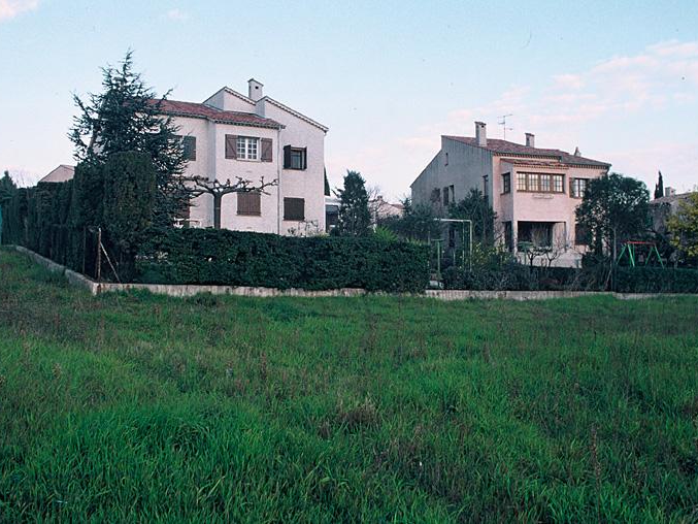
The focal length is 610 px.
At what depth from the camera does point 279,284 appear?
53.1ft

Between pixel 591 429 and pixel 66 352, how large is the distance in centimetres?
533

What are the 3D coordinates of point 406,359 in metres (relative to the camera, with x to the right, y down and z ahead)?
(0.74, 1.25, 7.76)

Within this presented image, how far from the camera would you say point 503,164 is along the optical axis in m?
35.3

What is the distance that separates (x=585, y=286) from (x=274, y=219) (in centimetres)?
1658

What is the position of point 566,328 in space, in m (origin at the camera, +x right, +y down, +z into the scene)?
(4.11, 1.26, 11.43)

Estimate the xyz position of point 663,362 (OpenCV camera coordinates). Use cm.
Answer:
(396, 127, 764)

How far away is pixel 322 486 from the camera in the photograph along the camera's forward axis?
370 cm

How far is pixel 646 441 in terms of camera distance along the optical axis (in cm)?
476

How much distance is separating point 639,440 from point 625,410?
80cm

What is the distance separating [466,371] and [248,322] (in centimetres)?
509

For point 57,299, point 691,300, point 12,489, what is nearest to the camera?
point 12,489

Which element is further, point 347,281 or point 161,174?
point 161,174

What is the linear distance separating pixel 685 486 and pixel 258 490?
277cm

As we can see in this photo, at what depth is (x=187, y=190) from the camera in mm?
22401

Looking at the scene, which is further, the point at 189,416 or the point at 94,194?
the point at 94,194

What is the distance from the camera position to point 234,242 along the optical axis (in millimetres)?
15521

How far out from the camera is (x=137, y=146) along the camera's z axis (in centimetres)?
2210

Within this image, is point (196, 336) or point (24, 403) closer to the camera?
point (24, 403)

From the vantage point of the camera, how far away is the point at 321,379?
6.32m

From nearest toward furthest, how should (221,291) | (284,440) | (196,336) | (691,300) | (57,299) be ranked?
(284,440) < (196,336) < (57,299) < (221,291) < (691,300)

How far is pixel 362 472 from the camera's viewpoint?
384 centimetres

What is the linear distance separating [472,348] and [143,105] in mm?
17947
